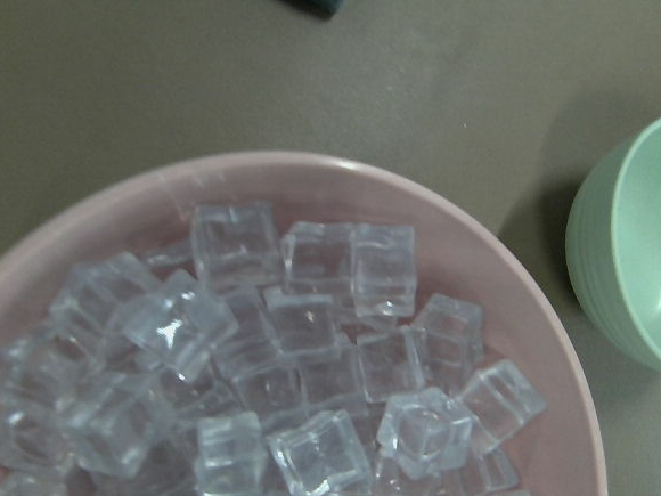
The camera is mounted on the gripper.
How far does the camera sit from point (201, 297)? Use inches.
6.2 inches.
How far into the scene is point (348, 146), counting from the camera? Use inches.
10.2 inches.
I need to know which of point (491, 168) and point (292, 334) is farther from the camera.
Point (491, 168).
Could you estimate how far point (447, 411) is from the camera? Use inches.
7.2 inches.
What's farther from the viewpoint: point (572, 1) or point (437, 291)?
Point (572, 1).
